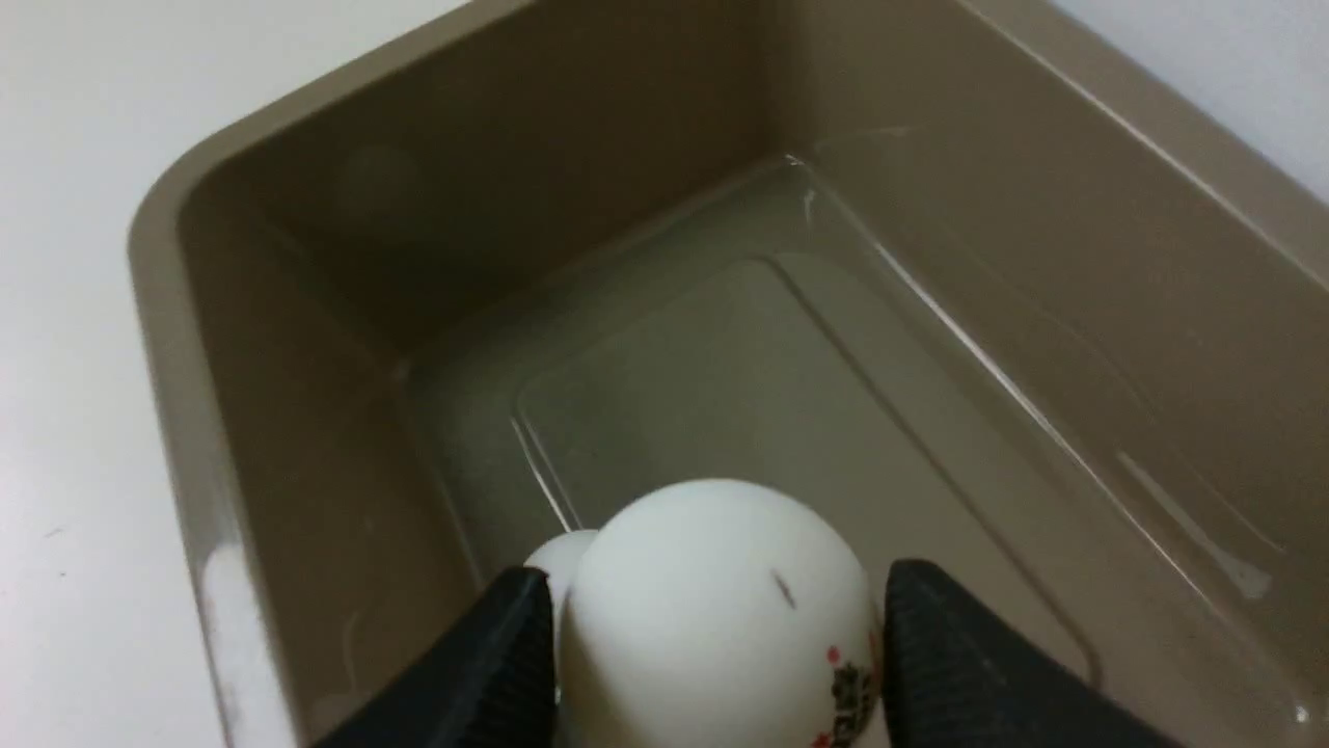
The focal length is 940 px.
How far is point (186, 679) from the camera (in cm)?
28.2
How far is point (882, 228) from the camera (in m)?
0.316
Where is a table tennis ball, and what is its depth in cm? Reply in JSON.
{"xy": [722, 640], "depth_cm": 10.4}
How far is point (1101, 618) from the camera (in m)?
0.240
